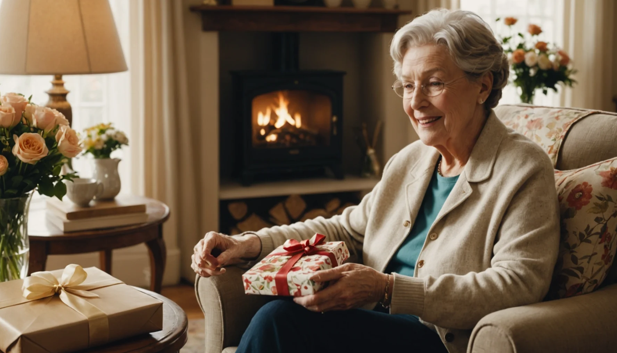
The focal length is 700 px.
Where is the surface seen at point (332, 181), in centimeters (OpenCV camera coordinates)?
(14, 3, 398)

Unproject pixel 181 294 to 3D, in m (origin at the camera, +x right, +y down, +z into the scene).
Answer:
(-0.65, 0.60, 3.57)

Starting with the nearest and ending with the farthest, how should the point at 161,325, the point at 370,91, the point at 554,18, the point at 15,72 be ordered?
1. the point at 161,325
2. the point at 15,72
3. the point at 370,91
4. the point at 554,18

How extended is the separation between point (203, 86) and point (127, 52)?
0.41m

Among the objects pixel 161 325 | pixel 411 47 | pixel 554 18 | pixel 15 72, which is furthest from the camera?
pixel 554 18

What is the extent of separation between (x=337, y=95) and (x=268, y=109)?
399mm

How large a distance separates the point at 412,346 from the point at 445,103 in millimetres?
617

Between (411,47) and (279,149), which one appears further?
(279,149)

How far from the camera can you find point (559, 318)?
1.48m

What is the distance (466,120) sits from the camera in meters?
1.84

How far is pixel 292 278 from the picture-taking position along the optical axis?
157cm

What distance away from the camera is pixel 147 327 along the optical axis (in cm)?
151

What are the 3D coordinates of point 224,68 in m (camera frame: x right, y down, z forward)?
(-0.47, -0.60, 3.93)

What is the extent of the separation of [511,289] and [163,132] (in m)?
2.35

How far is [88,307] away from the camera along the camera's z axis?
57.4 inches

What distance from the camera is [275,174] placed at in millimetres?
3997

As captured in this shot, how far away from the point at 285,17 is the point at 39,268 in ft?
6.33

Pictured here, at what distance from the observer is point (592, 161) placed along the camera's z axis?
6.18 feet

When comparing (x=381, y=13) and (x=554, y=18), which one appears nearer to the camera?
(x=381, y=13)

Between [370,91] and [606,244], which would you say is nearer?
[606,244]

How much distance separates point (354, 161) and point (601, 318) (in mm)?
2832

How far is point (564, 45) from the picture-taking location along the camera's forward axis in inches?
190

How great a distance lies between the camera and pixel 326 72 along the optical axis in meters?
3.83
